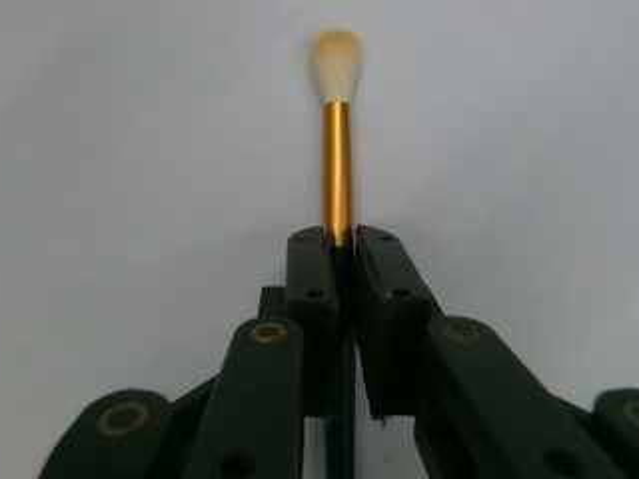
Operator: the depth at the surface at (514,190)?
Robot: 11.2 centimeters
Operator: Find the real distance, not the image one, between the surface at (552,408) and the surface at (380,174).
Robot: 6.9 centimeters
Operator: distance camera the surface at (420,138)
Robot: 11.2 centimeters
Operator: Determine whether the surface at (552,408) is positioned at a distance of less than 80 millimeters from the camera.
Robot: yes
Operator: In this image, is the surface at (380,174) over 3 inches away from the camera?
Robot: yes
